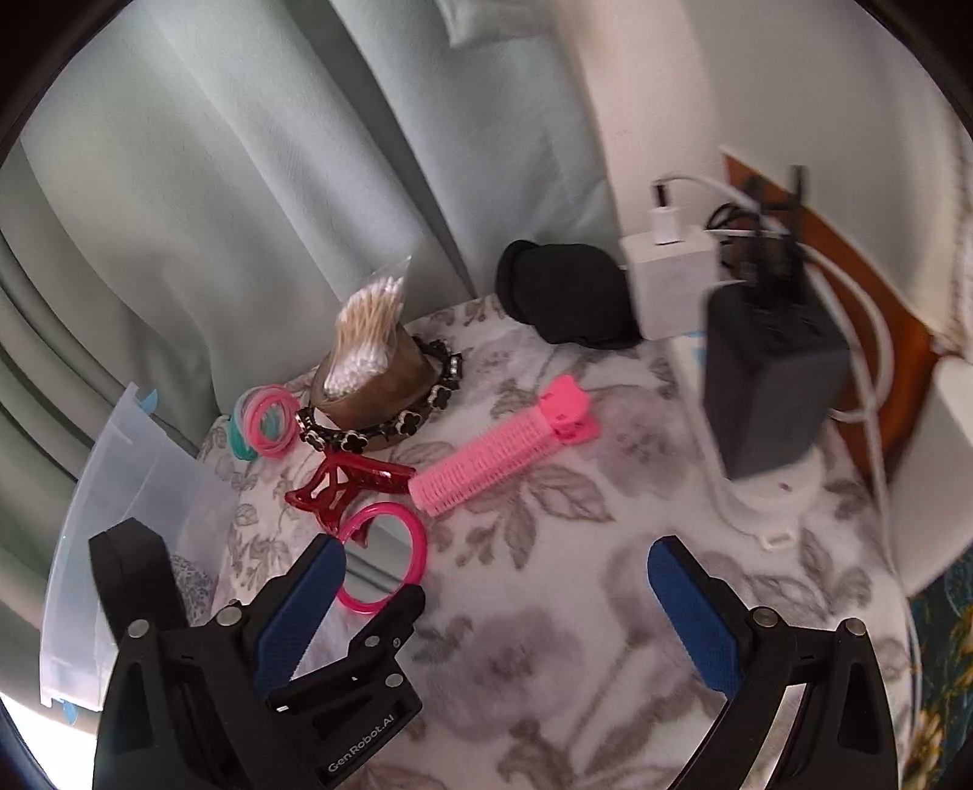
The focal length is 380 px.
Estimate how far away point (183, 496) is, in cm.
25.1
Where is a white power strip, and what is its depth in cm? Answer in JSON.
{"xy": [765, 505], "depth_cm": 11.6}
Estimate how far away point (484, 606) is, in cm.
16.4
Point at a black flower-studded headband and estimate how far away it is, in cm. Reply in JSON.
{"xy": [322, 437], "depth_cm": 23.2}
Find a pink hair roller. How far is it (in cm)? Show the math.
Position in the image: (559, 420)
Endpoints: (409, 490), (589, 401)
Span in pixels = √((589 − 409)² + (490 − 401)²) = 201 px
True span ≈ 10.4 cm
Distance = focal length × true span / span in pixels = 380 × 10.4 / 201 = 19.7 cm
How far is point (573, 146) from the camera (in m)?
0.20
